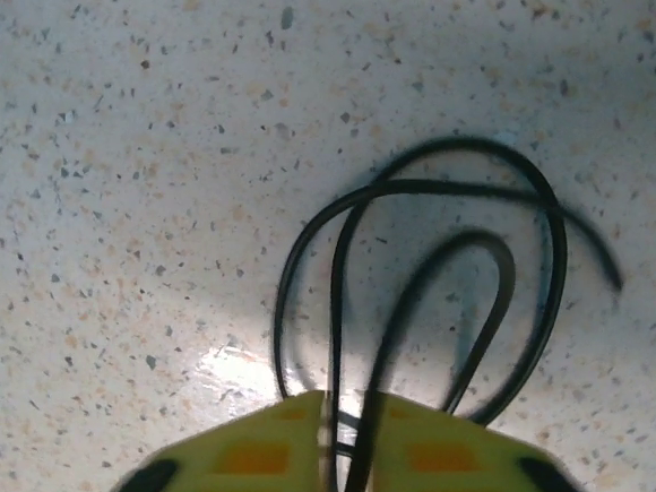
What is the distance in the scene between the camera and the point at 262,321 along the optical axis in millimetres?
127

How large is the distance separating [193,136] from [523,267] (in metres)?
0.095

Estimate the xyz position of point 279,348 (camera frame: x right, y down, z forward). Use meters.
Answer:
(-0.014, 0.029, 0.127)

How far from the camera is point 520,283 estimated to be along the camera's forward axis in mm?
113

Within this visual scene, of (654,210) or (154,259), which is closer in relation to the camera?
(654,210)

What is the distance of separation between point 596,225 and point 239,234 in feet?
0.306

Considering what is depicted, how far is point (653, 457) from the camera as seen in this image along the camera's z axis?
11.4cm

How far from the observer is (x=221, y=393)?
13.2cm

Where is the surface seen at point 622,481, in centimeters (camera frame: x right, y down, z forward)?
(8.0, 6.4, 11.6)

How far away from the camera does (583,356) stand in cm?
11.4

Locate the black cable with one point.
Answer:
(431, 260)

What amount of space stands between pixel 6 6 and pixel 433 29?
118 mm

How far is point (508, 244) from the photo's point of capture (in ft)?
0.369

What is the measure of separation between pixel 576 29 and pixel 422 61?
0.037 metres

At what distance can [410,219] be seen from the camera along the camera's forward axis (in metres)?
0.116

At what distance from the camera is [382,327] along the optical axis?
121 mm

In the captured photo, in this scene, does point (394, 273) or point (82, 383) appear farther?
point (82, 383)

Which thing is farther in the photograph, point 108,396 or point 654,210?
point 108,396
